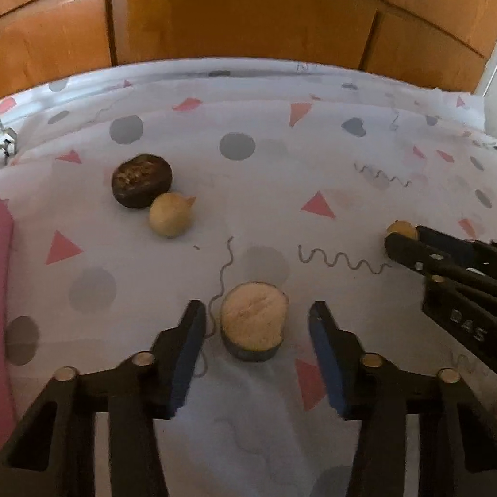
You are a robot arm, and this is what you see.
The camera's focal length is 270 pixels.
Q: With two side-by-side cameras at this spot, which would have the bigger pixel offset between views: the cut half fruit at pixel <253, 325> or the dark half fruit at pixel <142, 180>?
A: The cut half fruit
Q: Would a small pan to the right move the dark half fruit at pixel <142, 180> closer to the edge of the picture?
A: Yes
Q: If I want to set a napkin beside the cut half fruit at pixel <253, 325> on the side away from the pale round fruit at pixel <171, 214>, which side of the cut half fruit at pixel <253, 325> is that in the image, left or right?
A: Right
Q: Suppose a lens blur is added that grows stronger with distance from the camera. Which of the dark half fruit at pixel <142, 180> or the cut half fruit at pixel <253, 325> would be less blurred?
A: The cut half fruit
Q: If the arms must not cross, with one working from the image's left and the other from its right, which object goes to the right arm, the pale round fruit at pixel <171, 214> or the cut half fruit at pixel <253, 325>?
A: The cut half fruit
